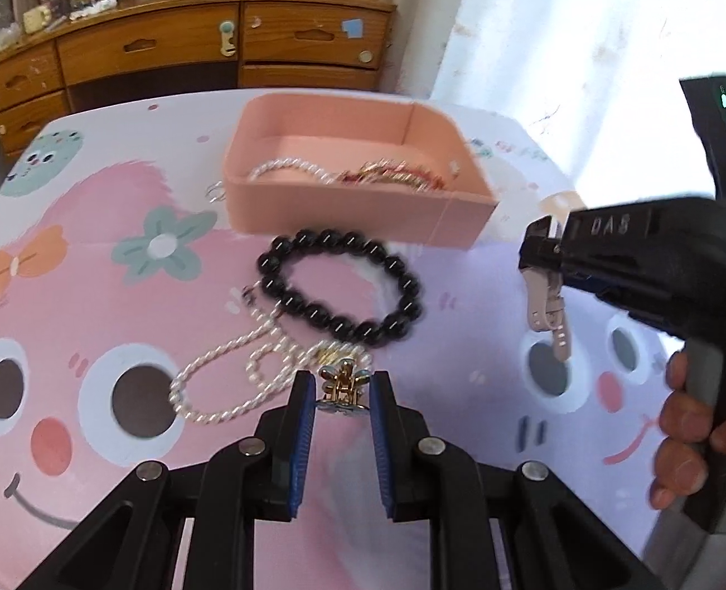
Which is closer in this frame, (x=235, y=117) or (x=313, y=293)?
(x=313, y=293)

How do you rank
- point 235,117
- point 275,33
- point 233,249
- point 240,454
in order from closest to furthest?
point 240,454 < point 233,249 < point 235,117 < point 275,33

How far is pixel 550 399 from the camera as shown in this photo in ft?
0.642

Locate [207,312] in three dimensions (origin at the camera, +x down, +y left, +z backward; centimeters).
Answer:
(1.0, 8.9, -18.4)

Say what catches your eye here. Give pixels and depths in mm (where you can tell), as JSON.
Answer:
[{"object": "white curtain", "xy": [603, 48]}, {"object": "small gold clip", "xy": [343, 390], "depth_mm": 134}, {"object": "pink box", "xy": [358, 204], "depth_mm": 205}, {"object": "wooden dresser", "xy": [184, 48], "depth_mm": 560}, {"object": "black bead bracelet", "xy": [346, 287]}, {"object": "pearl necklace", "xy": [230, 376]}]

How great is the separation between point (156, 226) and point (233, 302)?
90 millimetres

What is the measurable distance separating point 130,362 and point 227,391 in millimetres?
61

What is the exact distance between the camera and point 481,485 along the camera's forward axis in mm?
64

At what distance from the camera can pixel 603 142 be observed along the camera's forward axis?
0.304 metres

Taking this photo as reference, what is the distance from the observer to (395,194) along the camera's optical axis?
20.1 cm

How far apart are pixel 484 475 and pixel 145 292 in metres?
0.202

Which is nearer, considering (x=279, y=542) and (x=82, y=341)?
(x=279, y=542)

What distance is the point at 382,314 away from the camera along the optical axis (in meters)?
0.206

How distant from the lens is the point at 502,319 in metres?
0.222

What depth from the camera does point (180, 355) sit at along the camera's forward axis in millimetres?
166

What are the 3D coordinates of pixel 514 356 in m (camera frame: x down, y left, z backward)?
(0.041, -0.100, -0.208)

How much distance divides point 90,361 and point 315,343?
13.7 cm

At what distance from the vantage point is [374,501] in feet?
0.482
